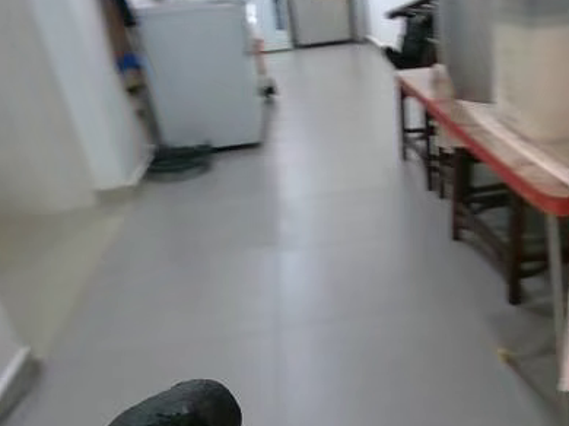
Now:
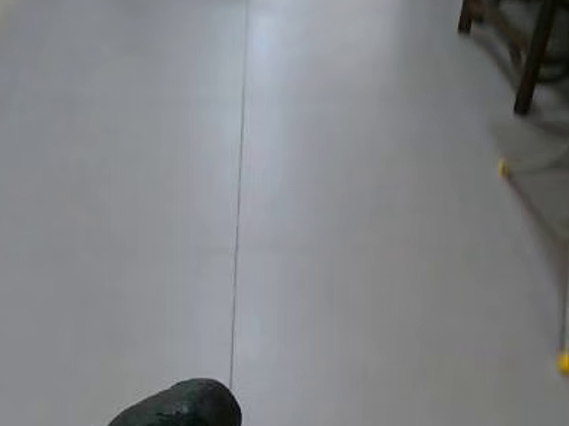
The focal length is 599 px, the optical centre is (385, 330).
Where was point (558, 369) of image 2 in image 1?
out of view
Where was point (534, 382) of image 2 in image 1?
out of view
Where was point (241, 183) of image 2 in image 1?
[278, 402]
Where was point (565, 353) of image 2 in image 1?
out of view
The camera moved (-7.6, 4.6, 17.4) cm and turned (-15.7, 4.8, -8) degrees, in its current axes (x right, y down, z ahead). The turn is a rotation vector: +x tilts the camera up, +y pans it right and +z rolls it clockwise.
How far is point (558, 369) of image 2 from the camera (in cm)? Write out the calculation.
In image 1: out of view, so can't triangulate
Depth ≈ 103.2 cm
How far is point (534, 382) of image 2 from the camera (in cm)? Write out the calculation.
In image 1: out of view, so can't triangulate
Depth ≈ 100.9 cm
